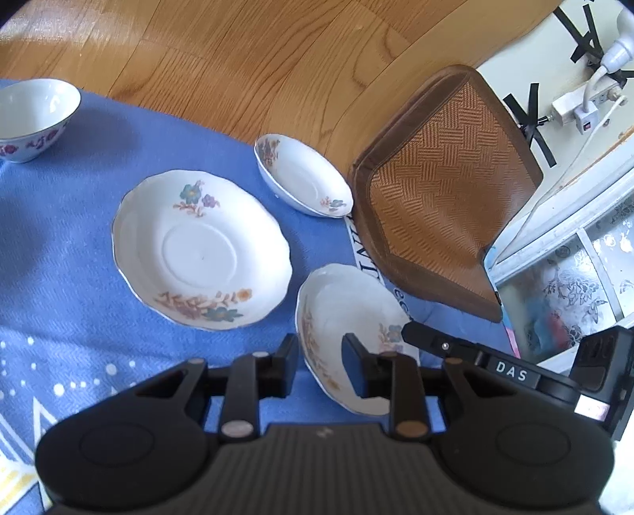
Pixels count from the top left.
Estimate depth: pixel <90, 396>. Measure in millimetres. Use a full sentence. The camera is separated from pixel <90, 396> by 98mm.
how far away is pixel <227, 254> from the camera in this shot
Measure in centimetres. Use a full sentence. The camera is separated from pixel <227, 254> by 19.2cm.
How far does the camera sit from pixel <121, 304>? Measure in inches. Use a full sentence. The camera sees pixel <121, 304> at a depth of 5.2in.
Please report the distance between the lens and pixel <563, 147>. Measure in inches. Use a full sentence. From the lens, pixel <563, 147> is about 15.5in away.
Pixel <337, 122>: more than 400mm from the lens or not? No
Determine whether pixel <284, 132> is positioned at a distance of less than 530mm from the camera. Yes
